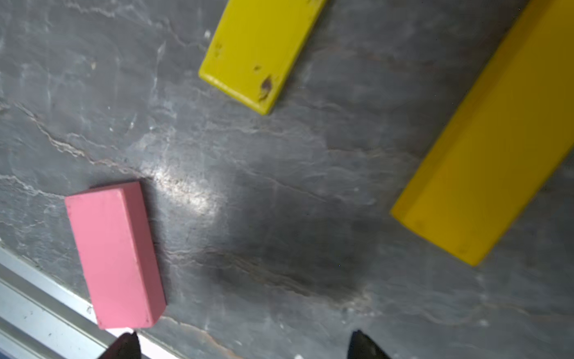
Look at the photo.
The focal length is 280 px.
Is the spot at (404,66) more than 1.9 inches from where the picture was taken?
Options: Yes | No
Yes
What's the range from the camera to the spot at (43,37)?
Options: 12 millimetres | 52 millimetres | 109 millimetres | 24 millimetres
109 millimetres
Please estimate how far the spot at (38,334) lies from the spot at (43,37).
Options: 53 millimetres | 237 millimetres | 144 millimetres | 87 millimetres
144 millimetres
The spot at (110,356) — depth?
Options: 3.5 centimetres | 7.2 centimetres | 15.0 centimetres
7.2 centimetres
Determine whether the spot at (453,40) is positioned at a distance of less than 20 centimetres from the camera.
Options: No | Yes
Yes
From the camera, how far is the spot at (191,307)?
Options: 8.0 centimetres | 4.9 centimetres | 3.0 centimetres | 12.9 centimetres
12.9 centimetres
